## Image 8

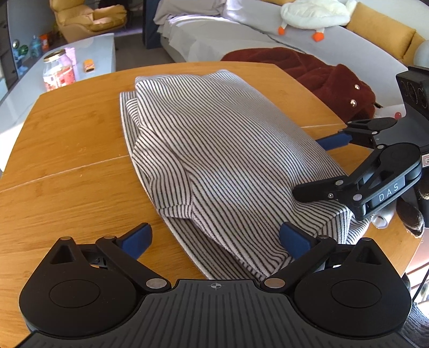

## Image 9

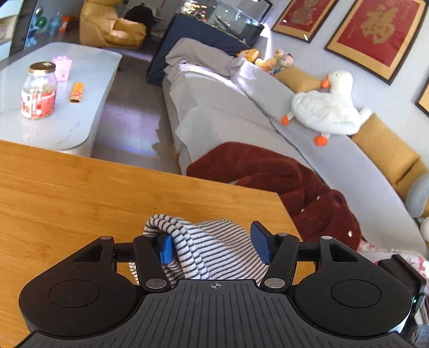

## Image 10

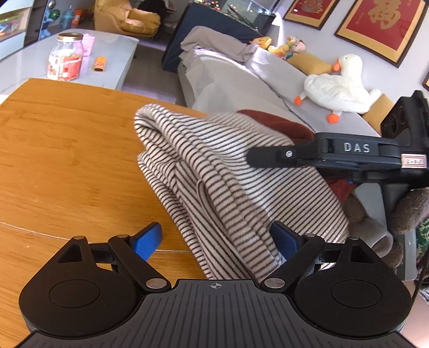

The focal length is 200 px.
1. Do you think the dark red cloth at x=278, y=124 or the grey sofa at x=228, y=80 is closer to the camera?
The dark red cloth.
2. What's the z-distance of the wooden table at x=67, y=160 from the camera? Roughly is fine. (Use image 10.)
0.16 m.
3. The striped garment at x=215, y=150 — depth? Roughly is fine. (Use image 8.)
0.19 m.
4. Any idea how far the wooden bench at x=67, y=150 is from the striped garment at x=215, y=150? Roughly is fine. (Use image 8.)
0.19 m.
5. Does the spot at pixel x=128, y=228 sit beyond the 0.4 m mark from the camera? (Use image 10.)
No.
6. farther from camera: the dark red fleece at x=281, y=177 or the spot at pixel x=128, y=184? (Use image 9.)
The dark red fleece at x=281, y=177.
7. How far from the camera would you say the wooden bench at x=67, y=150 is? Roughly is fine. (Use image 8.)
0.20 m.
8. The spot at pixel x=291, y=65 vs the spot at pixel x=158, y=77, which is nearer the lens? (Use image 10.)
The spot at pixel x=291, y=65.
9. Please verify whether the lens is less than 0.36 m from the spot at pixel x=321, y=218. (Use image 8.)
Yes.
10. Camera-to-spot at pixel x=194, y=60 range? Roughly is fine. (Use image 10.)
1.36 m.
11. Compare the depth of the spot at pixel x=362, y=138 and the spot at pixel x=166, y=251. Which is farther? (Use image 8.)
The spot at pixel x=362, y=138.
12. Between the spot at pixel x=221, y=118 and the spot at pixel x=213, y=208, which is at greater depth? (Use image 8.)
The spot at pixel x=221, y=118.
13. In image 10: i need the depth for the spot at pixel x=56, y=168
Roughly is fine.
0.15 m.
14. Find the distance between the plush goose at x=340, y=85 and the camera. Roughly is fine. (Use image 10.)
0.98 m.
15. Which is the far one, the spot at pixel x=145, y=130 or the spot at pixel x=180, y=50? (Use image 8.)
The spot at pixel x=180, y=50.
